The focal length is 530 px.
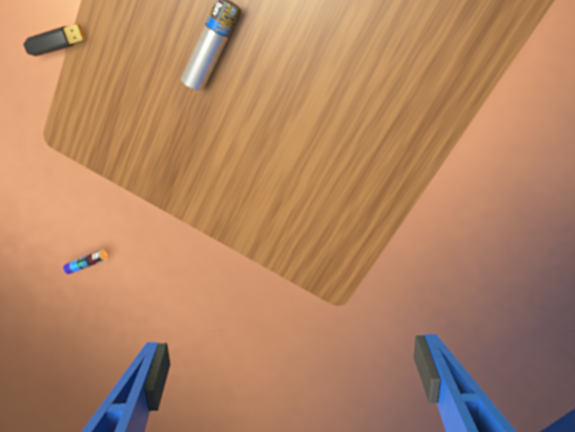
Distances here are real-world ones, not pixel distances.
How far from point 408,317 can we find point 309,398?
5.10 inches

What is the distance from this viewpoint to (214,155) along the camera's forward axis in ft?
1.380

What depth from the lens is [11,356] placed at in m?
0.560

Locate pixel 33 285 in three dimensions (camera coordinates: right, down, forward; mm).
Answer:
(-246, 67, 515)

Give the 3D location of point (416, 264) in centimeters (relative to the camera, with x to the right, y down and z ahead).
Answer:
(10.3, 3.8, 42.2)

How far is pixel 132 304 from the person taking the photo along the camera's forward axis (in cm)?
49.9

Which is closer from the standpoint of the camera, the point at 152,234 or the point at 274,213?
the point at 274,213

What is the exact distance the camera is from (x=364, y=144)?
1.287 feet

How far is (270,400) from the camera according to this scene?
0.509 metres

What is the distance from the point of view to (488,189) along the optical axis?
1.272 ft

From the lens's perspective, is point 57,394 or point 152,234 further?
point 57,394

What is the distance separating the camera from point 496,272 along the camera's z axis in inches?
16.19

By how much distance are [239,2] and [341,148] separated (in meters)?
0.127

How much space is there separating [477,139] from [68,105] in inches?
12.57

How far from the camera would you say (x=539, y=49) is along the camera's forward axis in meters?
0.345

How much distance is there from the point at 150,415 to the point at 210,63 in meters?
0.369

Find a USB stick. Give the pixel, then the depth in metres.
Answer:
(54, 40), 0.400 metres

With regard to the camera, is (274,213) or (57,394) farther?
(57,394)

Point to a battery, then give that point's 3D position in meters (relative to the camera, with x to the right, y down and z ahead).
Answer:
(210,43), at (-0.054, -0.120, 0.369)
